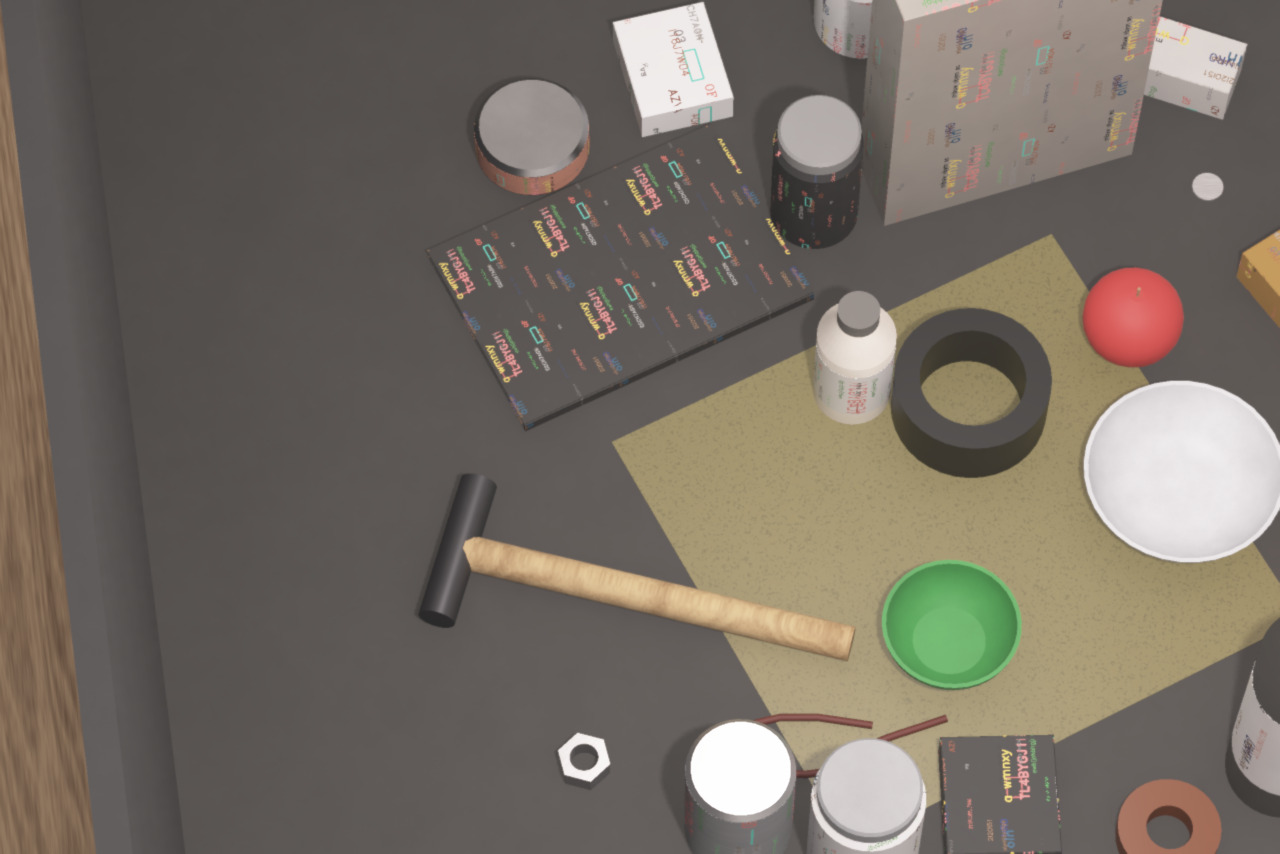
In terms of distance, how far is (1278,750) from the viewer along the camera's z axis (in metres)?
2.795

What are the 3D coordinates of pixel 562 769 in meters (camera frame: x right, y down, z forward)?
(-0.054, 0.237, 2.901)

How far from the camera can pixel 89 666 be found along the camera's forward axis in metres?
2.387

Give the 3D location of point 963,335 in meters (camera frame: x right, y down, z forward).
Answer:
(0.232, -0.066, 3.014)

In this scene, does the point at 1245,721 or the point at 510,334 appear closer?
the point at 1245,721

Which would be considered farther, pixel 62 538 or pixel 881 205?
pixel 881 205

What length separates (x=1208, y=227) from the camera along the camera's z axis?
3100 millimetres

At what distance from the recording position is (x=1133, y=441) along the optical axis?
301.0 cm

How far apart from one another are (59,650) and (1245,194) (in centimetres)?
132.5

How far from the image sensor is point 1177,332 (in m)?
3.012

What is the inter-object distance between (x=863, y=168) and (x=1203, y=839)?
0.578 metres

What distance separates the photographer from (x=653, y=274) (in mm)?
3073

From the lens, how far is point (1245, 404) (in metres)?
2.992

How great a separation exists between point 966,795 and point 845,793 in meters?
0.141

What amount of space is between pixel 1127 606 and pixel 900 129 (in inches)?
14.71

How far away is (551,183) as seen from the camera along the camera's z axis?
310.0 centimetres

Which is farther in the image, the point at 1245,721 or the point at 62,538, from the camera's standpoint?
the point at 1245,721
